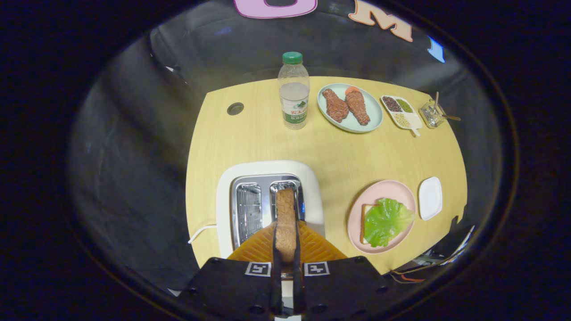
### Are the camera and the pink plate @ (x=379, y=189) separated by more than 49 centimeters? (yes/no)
No

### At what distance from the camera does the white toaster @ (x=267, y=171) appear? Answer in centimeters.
It's 17.3 centimeters away.

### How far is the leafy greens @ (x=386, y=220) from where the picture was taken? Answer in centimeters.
I'd say 25.7 centimeters.

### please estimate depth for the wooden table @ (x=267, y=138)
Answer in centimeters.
Around 38.3 centimeters.

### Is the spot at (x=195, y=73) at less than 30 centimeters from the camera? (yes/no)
No

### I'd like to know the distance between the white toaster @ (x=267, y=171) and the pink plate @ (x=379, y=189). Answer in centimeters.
27.9 centimeters

